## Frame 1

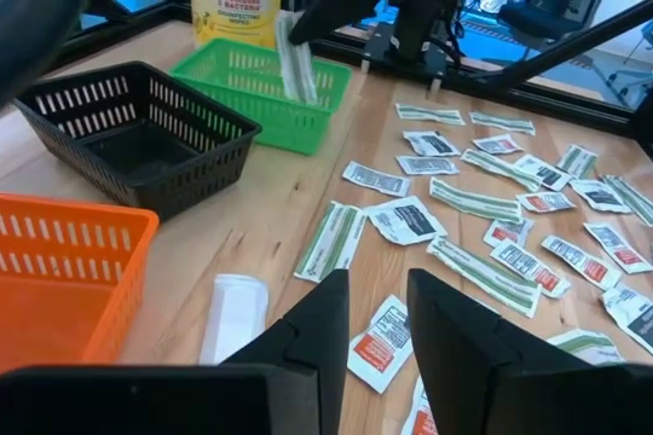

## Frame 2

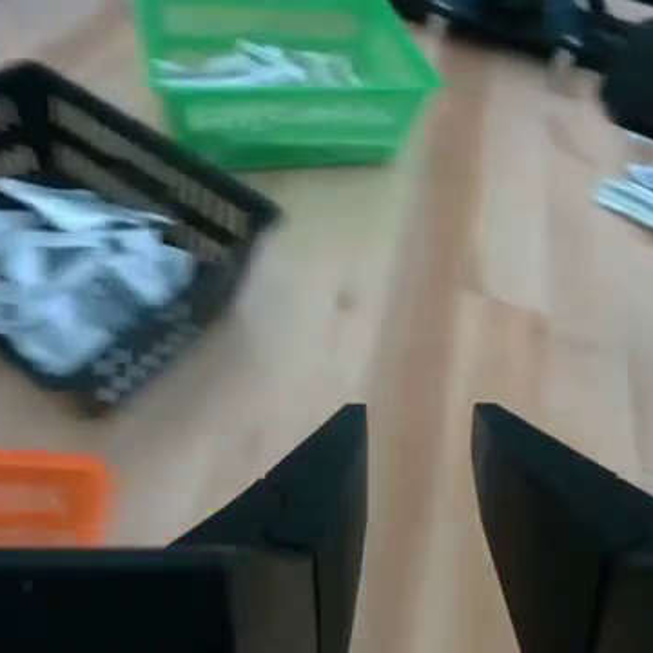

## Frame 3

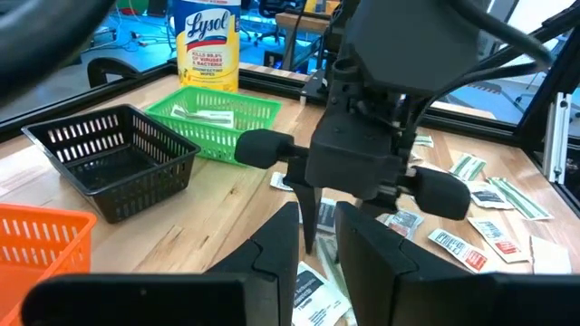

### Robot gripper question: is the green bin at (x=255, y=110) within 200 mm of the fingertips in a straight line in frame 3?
no

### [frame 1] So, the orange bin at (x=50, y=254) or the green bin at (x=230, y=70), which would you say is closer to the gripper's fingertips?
orange bin

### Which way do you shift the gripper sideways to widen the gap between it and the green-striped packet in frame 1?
right

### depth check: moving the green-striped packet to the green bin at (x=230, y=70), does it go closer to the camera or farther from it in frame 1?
farther

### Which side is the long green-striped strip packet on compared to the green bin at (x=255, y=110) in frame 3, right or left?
right

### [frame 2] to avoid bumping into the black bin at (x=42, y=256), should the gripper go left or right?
right

